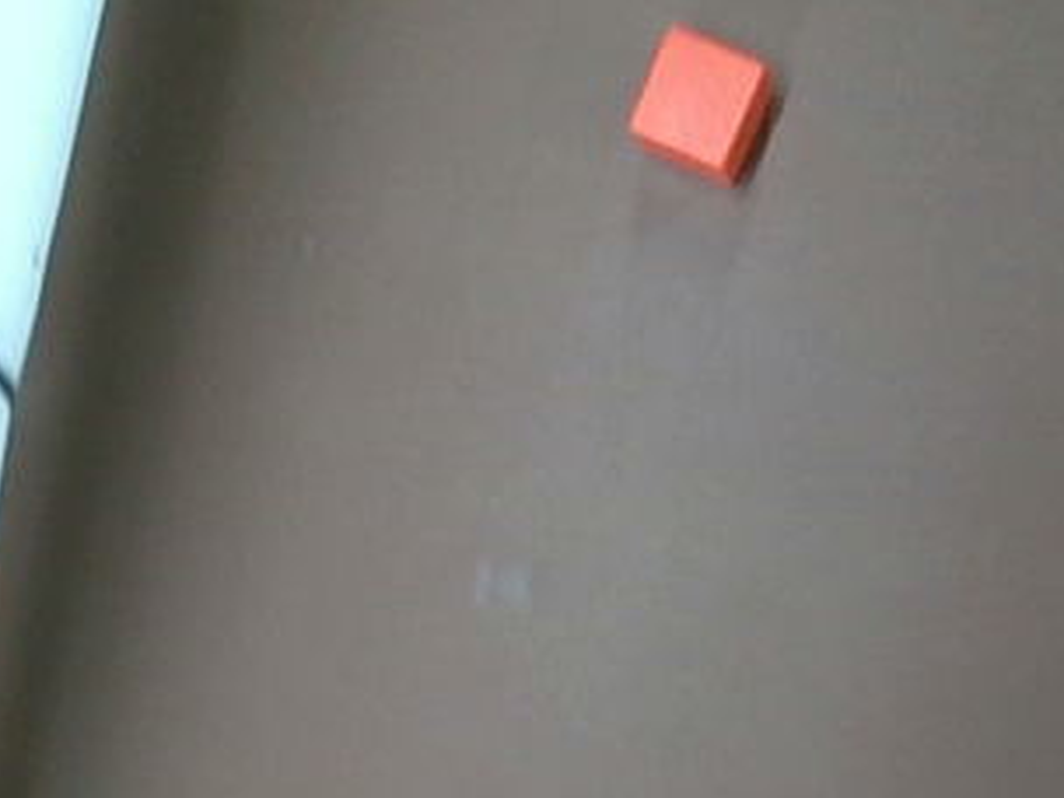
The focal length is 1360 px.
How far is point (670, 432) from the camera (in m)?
0.667
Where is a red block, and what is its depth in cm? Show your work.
Pixel: (701, 106)
Opposite edges: (645, 81), (761, 129)
Apparent size = sqrt((761 - 645)**2 + (129 - 81)**2) = 126 px
True size ~ 5.7 cm
Distance = focal length * true size / apparent size = 1360 * 5.7 / 126 = 61.5 cm
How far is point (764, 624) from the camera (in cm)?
67.3
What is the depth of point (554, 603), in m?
0.685
